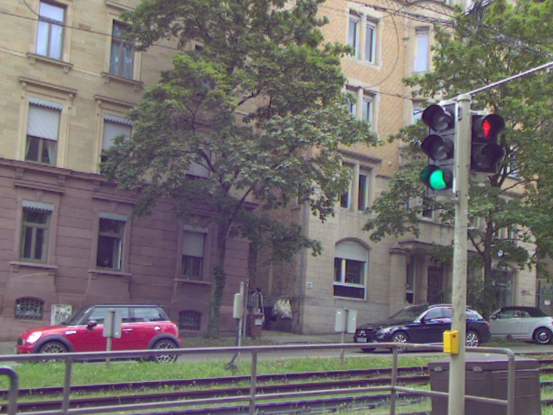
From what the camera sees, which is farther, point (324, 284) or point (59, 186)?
point (324, 284)

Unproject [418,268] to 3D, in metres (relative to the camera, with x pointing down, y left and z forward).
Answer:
(2.78, -6.60, 32.36)

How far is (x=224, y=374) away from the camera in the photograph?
1207cm

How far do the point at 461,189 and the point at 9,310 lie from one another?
18.2 metres

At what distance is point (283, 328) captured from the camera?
28.3 meters

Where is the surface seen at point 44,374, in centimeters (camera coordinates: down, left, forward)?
(274, 399, 1112)

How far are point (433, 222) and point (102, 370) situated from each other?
2289 centimetres

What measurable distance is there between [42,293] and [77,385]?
12.3 metres

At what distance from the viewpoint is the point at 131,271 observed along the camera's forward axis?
78.6 feet

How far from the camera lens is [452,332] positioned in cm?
624

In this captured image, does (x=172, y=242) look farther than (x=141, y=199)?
Yes

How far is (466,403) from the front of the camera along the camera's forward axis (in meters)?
6.49

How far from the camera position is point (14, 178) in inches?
856

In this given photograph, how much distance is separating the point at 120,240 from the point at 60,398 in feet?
50.1

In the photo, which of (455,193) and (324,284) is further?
(324,284)

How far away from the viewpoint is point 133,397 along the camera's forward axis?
9469mm

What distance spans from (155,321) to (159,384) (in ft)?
11.7

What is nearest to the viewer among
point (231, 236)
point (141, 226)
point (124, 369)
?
point (124, 369)

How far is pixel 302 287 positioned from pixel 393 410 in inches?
802

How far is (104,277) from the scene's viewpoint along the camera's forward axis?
76.0 ft

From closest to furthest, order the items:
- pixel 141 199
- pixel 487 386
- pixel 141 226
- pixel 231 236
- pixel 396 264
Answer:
pixel 487 386 → pixel 141 199 → pixel 141 226 → pixel 231 236 → pixel 396 264

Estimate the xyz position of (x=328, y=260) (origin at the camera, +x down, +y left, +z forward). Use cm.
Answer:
(222, -222, 2947)

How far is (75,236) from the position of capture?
22.9 meters
